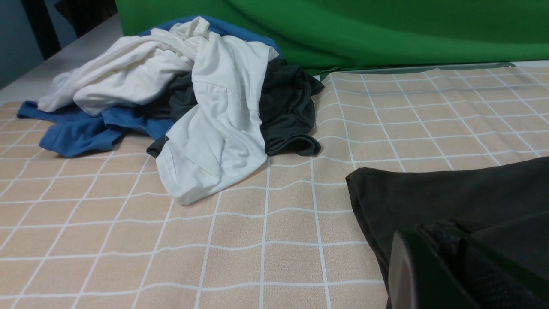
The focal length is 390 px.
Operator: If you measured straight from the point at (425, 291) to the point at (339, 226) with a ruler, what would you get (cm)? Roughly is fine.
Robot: Around 26 centimeters.
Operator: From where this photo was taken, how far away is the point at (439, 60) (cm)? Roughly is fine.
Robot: Roughly 63 centimeters from the viewpoint.
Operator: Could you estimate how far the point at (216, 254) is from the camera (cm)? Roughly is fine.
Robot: Somewhere near 33 centimeters.
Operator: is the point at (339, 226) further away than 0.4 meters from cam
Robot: nope
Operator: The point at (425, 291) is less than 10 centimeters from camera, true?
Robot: yep
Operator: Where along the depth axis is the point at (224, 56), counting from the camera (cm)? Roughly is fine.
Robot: Roughly 51 centimeters from the viewpoint.
